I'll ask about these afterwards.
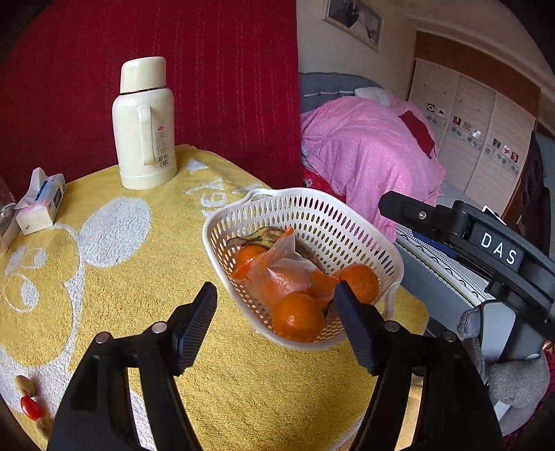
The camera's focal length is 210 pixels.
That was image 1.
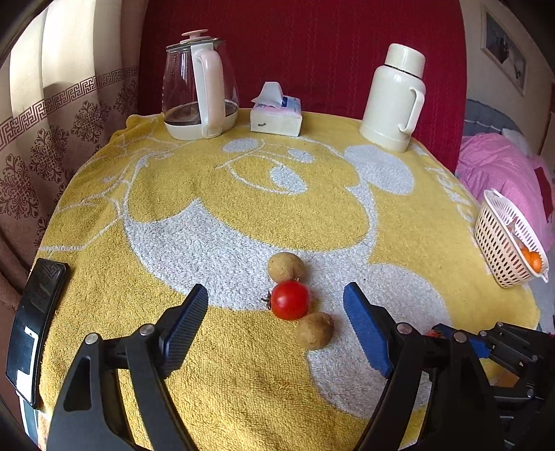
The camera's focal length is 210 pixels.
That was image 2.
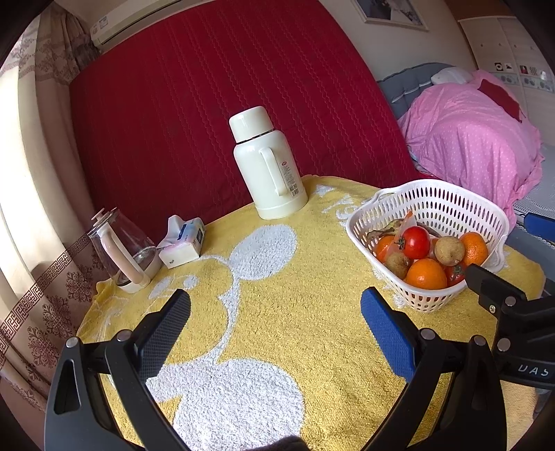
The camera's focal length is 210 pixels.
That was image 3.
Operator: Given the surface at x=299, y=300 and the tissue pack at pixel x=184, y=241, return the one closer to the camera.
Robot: The surface at x=299, y=300
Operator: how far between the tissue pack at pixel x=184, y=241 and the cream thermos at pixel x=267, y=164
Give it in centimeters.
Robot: 23.8 centimeters
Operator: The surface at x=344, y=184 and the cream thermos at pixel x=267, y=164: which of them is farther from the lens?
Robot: The surface at x=344, y=184
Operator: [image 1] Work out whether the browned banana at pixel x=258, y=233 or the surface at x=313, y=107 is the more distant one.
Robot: The surface at x=313, y=107
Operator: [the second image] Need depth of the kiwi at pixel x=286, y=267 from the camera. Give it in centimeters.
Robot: 15.4 centimeters
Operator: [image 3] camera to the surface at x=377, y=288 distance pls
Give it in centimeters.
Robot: 21.9 centimeters
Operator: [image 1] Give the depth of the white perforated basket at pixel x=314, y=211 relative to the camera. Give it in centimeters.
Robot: 26.6 centimeters
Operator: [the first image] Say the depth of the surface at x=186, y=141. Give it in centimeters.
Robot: 81.6 centimeters
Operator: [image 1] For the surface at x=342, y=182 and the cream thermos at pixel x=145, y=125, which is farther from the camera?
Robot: The surface at x=342, y=182
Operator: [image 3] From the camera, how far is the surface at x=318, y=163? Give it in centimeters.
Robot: 98.2 centimeters
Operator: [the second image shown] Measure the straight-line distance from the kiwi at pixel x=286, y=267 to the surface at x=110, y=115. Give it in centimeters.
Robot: 84.4 centimeters
